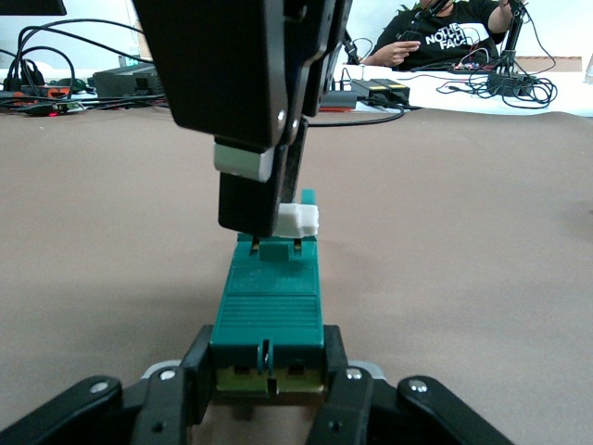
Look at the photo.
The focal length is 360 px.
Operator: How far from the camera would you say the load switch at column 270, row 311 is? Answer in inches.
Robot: Approximately 6in.
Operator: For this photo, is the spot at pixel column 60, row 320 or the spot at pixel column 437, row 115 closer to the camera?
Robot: The spot at pixel column 60, row 320.
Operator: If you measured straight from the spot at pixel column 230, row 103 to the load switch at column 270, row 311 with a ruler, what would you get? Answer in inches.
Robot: Approximately 3in.
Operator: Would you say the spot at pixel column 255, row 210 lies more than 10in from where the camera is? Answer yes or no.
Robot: No.
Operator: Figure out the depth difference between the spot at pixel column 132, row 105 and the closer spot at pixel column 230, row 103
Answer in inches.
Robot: Approximately 21in.
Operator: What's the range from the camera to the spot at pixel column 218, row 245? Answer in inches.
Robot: Approximately 10in.
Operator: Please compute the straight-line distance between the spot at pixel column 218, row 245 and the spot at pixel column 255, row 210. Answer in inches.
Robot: Approximately 4in.
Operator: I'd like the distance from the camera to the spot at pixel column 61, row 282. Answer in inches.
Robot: Approximately 8in.
